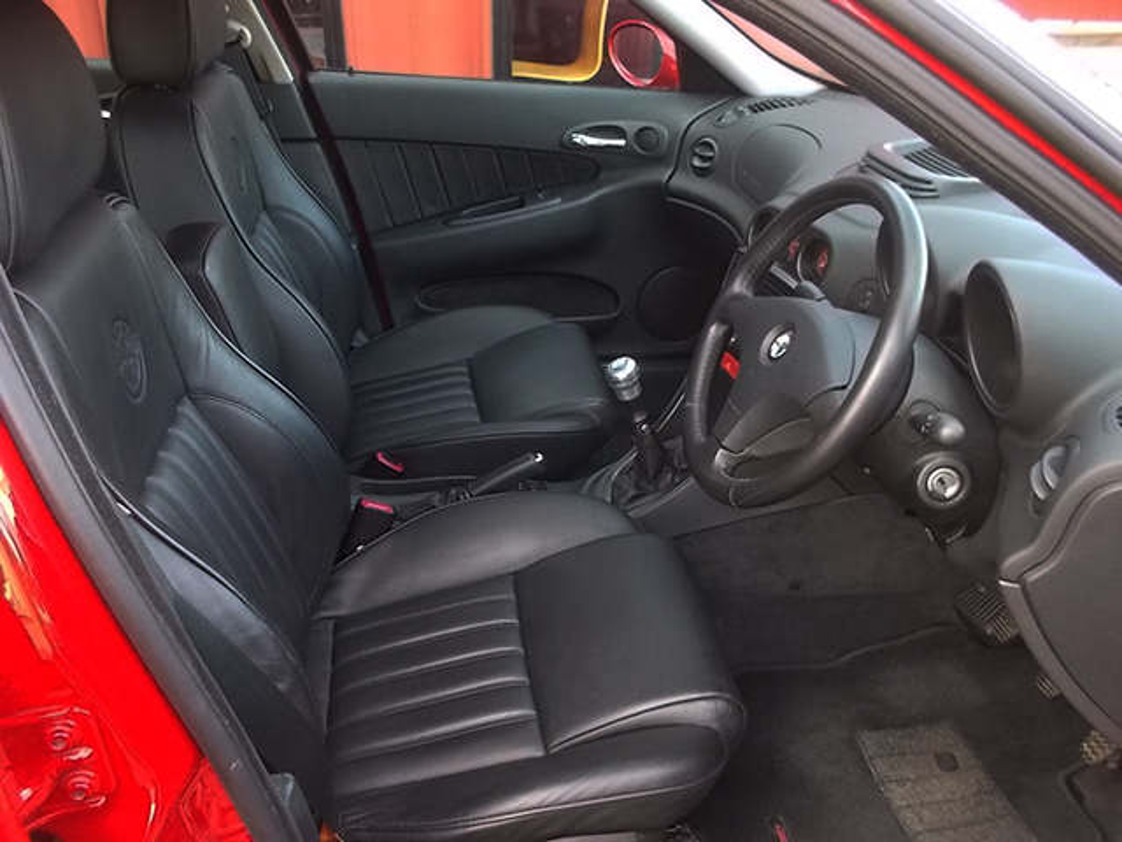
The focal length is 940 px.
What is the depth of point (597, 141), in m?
1.851
